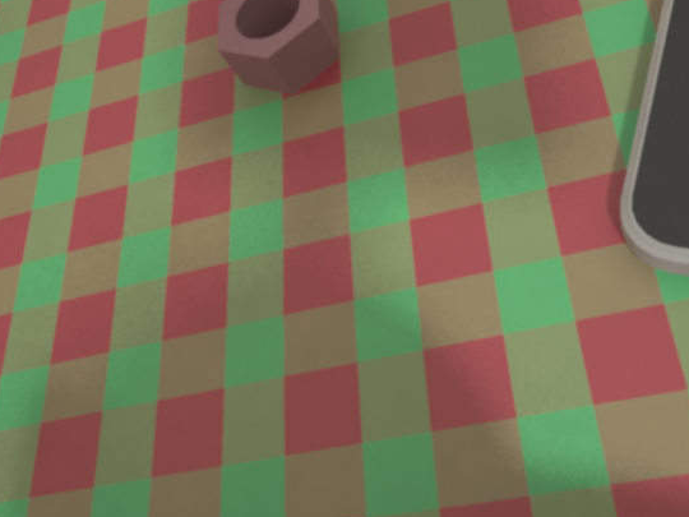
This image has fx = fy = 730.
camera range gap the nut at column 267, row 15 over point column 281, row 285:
29 millimeters
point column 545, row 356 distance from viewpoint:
127 millimeters
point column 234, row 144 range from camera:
177 millimeters
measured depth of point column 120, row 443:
152 millimeters
